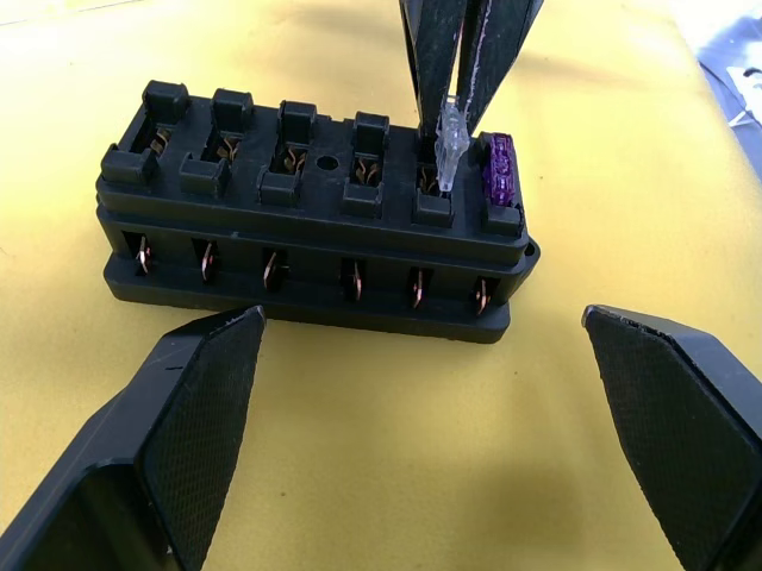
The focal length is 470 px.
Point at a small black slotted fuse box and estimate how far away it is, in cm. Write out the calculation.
Location: (236, 202)
Edges: (96, 185), (530, 237)
Size in pixels = √((530 − 96)² + (237 − 185)²) = 437 px
Physical size ≈ 8.8 cm
Depth = focal length × physical size ÷ size in pixels = 470 × 8.8 ÷ 437 = 9.5 cm
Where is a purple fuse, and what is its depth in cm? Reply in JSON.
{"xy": [498, 169], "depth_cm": 9.8}
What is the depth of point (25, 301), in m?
0.11
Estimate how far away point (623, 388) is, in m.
0.09
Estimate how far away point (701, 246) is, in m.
0.14
